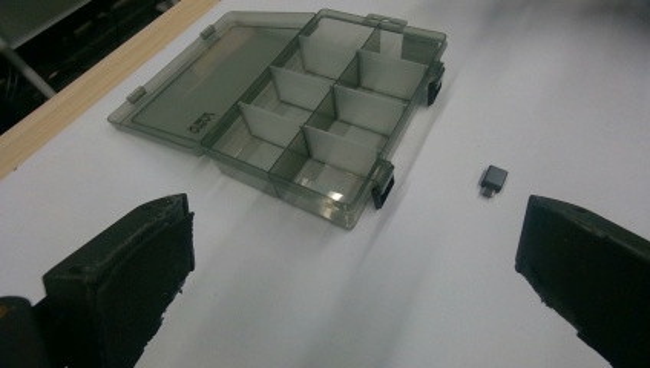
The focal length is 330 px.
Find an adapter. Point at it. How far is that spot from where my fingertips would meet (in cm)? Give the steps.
Where the fingertips would meet: at (353, 206), depth ≈ 11.4 cm
Adapter: at (495, 180), depth ≈ 25.1 cm
Forward = object depth − fingertip depth = 25.1 − 11.4 = 13.7 cm
Right of the fingertips ≈ 12.0 cm
Down from the fingertips ≈ -1.1 cm
Total distance = √(forward² + right² + down²) = √(13.7² + 12.0² + (-1.1)²) = 18.2 cm
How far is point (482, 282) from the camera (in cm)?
21.9
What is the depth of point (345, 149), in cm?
24.9
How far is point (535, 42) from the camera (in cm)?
34.2
